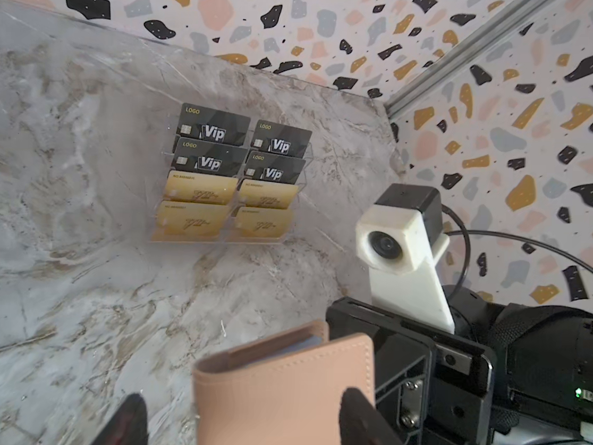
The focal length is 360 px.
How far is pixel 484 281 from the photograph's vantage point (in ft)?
2.548

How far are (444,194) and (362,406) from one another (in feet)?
2.628

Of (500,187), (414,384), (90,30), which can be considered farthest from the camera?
(500,187)

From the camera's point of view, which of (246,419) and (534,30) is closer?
(246,419)

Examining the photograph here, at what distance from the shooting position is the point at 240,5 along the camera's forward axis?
526mm

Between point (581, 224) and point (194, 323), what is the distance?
2.128ft

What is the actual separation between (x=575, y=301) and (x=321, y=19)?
0.609 meters

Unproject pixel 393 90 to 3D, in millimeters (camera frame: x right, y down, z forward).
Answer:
(211, -280, 849)

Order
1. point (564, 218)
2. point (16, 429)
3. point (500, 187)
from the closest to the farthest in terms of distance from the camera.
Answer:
point (16, 429), point (564, 218), point (500, 187)

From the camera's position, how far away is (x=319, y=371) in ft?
0.496

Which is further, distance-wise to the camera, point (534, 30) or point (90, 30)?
point (534, 30)

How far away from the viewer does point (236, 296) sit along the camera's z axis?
17.74 inches

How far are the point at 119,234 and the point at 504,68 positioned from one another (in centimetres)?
74.5

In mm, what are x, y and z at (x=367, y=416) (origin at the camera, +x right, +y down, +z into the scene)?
(15, 41, 86)

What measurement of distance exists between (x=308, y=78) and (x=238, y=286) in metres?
0.449

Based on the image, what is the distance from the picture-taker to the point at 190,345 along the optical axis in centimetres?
39.4

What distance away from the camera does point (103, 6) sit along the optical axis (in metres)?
0.455

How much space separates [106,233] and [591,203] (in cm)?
74.3

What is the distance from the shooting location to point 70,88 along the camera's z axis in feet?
1.302

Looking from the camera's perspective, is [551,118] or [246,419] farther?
[551,118]

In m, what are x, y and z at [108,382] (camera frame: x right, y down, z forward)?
(-0.185, 0.147, 0.332)

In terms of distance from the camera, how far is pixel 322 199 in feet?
2.007

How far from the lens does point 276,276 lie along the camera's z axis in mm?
499
